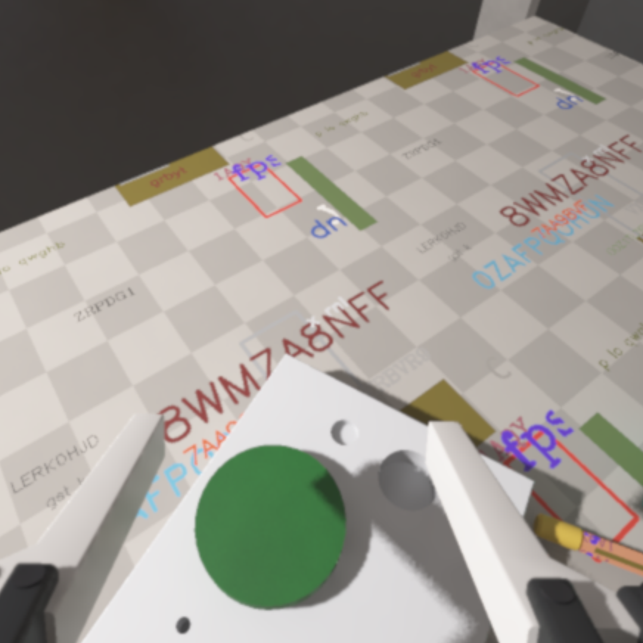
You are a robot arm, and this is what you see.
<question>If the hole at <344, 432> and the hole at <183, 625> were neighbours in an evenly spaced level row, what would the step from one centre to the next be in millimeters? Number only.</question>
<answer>78</answer>
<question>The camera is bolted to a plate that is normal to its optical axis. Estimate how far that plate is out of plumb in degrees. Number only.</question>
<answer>55</answer>
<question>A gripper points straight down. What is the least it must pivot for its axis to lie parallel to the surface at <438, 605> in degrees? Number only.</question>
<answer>90</answer>
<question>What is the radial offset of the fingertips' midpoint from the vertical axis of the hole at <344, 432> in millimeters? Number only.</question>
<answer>30</answer>
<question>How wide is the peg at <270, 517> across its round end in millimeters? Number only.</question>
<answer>48</answer>
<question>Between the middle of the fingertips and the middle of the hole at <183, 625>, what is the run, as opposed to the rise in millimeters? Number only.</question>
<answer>48</answer>
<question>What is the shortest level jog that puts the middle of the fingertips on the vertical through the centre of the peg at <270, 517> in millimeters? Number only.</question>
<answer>11</answer>
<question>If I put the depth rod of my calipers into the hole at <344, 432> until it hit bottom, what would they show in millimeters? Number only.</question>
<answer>4</answer>
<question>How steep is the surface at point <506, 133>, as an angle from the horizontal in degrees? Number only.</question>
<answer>0</answer>
